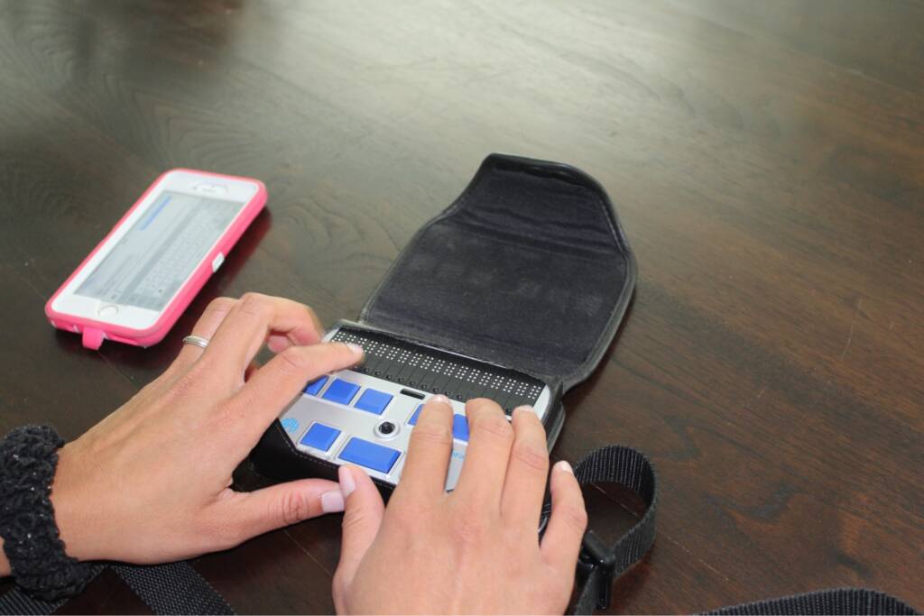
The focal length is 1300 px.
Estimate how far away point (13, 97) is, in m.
0.972
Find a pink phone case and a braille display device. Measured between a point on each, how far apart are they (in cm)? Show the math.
Pink phone case: pixel (182, 296), depth ≈ 78.2 cm
Braille display device: pixel (469, 323), depth ≈ 76.1 cm
Gap in the image plane ≈ 17.3 cm
Depth gap = 78.2 − 76.1 = 2.1 cm
Straight-line distance = √(gap in the image plane² + depth gap²) = √(17.3² + 2.1²) = 17.4 cm
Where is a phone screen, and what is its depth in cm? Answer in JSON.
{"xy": [160, 252], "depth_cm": 81.6}
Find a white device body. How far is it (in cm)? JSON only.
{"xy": [372, 423], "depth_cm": 69.4}
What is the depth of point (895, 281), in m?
0.783
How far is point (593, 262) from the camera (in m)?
0.783
